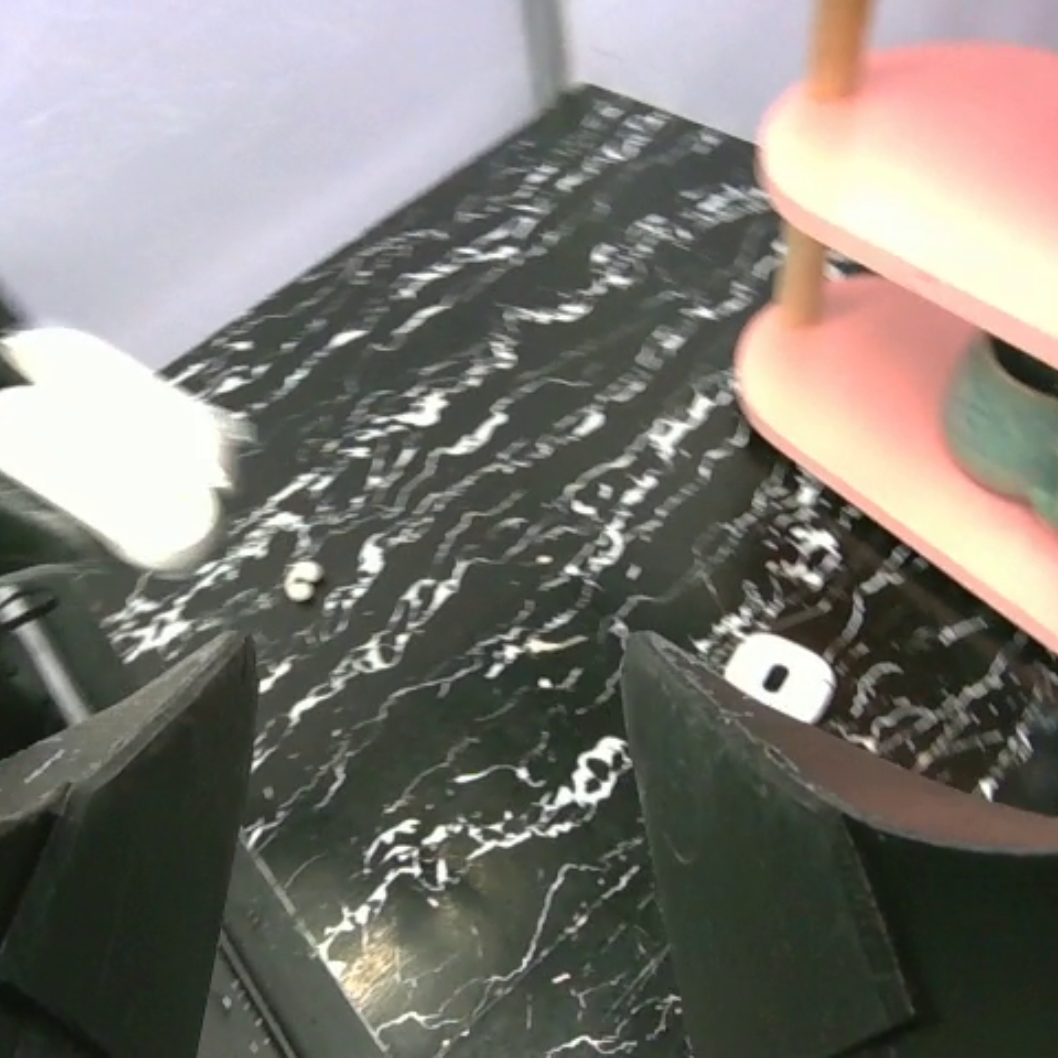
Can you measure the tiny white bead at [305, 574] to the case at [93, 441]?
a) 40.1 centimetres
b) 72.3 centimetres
a) 40.1 centimetres
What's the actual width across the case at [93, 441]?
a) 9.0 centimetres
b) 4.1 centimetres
b) 4.1 centimetres
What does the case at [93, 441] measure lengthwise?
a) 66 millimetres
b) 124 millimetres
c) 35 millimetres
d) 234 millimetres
a) 66 millimetres
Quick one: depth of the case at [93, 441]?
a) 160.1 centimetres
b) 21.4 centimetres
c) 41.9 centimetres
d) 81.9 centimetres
b) 21.4 centimetres
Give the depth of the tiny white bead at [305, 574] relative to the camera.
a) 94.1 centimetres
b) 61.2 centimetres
b) 61.2 centimetres
